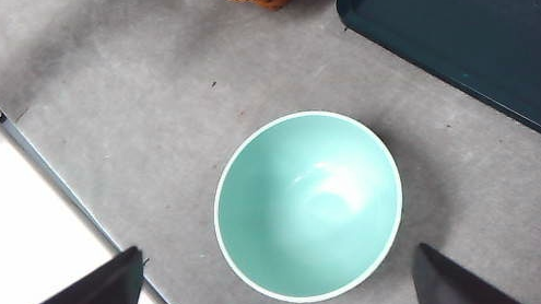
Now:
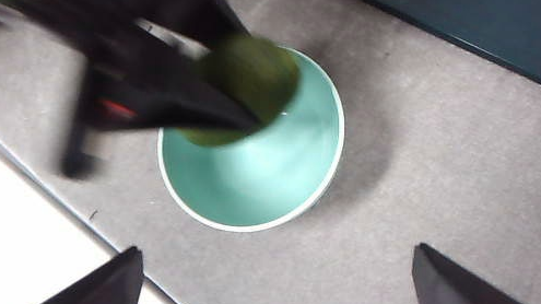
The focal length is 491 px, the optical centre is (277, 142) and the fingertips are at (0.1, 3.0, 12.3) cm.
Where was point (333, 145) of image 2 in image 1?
[389, 219]
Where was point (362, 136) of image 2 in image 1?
[418, 208]
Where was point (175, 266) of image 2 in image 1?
out of view
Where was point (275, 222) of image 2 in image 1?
[325, 296]
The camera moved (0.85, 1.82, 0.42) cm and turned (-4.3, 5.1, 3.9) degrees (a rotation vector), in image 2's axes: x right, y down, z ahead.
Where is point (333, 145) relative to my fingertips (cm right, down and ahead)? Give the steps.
Same point in image 1: (389, 219)
Lens distortion: small
With the camera's turn undone = (389, 219) rotated by (4.3, -5.1, -3.9) degrees = (347, 175)
Shift in y = 175 - 145 = 30 px
Pixels from centre = 175 - 142 = 33 px
Depth = (focal length · move down - pixels from centre · move ahead) / shift = (491 · 1.82 - 33 · 0.42) / 30 = (893.62 - 13.86) / 30 = 879.76 / 30 = 29.3 cm
Right of the camera = (x - centre x) · depth / focal length = (333 - 277) · 29.3 / 491 = 3.3 cm
Down from the camera = (y - centre y) · depth / focal length = (145 - 142) · 29.3 / 491 = 0.2 cm
From the fingertips = (right, down, depth) - fingertips = (3.3, 0.2, 29.3) - (0.1, 3.0, 12.3) = (3.2, -2.8, 17.0) cm
Would closing now pinch that exact spot? no
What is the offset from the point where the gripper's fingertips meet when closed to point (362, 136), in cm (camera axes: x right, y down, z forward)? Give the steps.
Same point in image 1: (418, 208)
Lens distortion: small
With the camera's turn undone = (418, 208) rotated by (4.3, -5.1, -3.9) degrees = (374, 162)
Shift in y = 162 - 136 = 26 px
Pixels from centre = 162 - 142 = 20 px
Depth = (focal length · move down - pixels from centre · move ahead) / shift = (491 · 1.82 - 20 · 0.42) / 26 = (893.62 - 8.4) / 26 = 885.22 / 26 = 34.0 cm
Right of the camera = (x - centre x) · depth / focal length = (362 - 277) · 34.0 / 491 = 5.9 cm
Down from the camera = (y - centre y) · depth / focal length = (136 - 142) · 34.0 / 491 = -0.4 cm
From the fingertips = (right, down, depth) - fingertips = (5.9, -0.4, 34.0) - (0.1, 3.0, 12.3) = (5.8, -3.4, 21.7) cm
Would closing now pinch that exact spot? no
